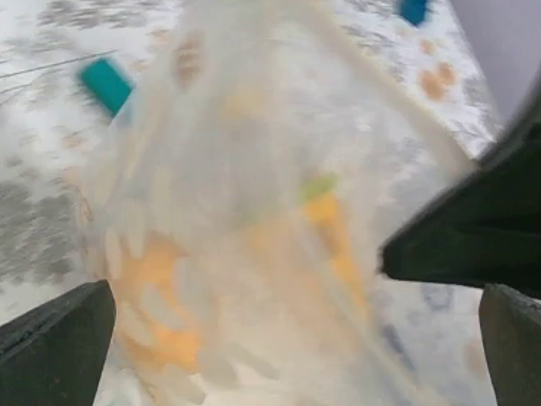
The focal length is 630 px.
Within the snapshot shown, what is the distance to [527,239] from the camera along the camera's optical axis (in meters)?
0.22

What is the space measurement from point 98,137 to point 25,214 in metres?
0.08

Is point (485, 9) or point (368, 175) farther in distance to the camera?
point (485, 9)

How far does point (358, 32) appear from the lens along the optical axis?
66.1cm

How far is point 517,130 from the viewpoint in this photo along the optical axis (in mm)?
225

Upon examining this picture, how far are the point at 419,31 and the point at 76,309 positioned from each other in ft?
2.23

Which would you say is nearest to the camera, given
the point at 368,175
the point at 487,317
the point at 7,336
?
the point at 7,336

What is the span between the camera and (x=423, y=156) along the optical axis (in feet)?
0.77

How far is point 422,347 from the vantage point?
0.56 m

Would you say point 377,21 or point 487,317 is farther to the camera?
point 377,21

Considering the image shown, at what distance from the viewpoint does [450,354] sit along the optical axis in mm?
573

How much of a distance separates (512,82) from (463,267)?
608 millimetres

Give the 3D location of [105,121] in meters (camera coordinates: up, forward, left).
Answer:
(0.058, 0.459, 0.118)

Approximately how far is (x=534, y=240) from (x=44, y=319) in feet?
0.57

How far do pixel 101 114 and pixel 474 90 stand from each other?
1.577 ft

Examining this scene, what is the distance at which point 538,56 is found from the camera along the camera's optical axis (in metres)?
0.74

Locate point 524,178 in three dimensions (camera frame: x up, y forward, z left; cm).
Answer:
(0.9, 21.9, -9.1)

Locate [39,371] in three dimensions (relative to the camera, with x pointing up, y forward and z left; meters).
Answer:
(-0.030, 0.110, 0.040)

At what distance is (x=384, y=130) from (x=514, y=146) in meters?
0.05

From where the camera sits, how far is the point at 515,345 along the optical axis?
0.12m

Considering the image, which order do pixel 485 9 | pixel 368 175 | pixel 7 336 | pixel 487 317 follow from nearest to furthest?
pixel 7 336
pixel 487 317
pixel 368 175
pixel 485 9

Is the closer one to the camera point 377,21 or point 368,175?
point 368,175

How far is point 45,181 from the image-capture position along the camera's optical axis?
420 millimetres
